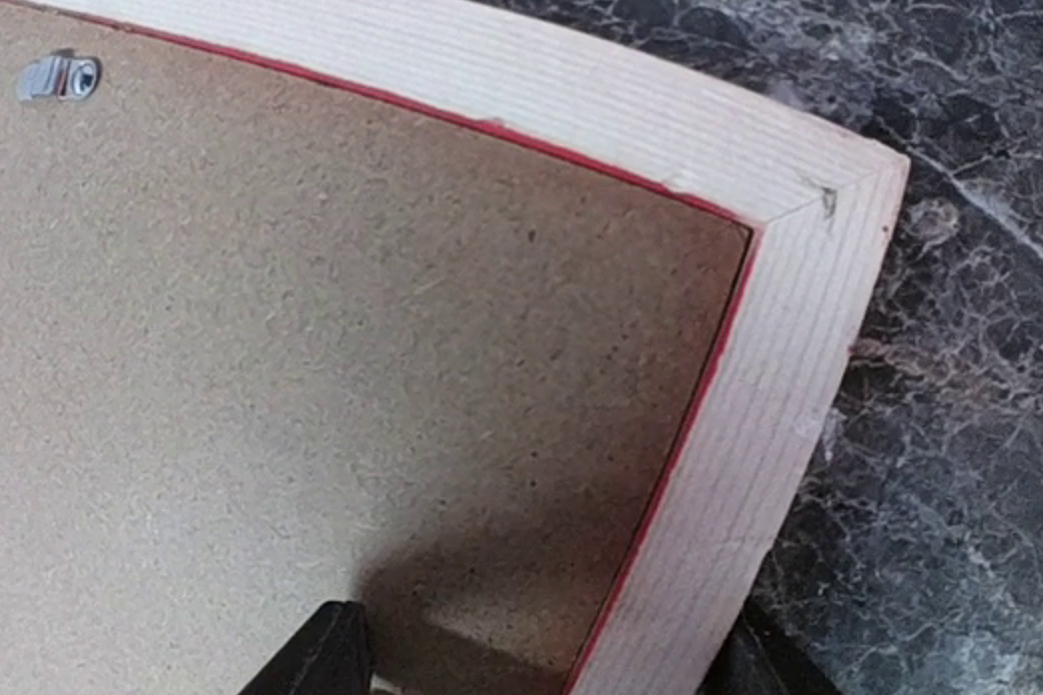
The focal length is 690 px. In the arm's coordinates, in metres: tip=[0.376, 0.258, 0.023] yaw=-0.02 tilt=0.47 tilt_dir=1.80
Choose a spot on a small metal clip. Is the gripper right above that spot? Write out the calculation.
Small metal clip: at (58, 76)
Where the gripper would land: (541, 624)
Offset right in the picture: about -0.093 m
Offset up in the picture: about 0.094 m
Picture right, in the arm's axes = (cos(yaw), sin(yaw)) = (cos(-0.02), sin(-0.02)) = (1.000, -0.020)
Picture up, in the arm's axes = (-sin(yaw), cos(yaw)) = (0.020, 1.000)
Move = offset right * picture right + offset up * picture up = -0.093 * (1.000, -0.020) + 0.094 * (0.020, 1.000) = (-0.091, 0.096) m
Goal = tip + move = (0.376, 0.258) + (-0.091, 0.096) = (0.285, 0.354) m
Length of the move = sqrt((-0.091)^2 + 0.096^2) = 0.132 m
Lined up (within 0.02 m)? 0.132 >= 0.02, so no
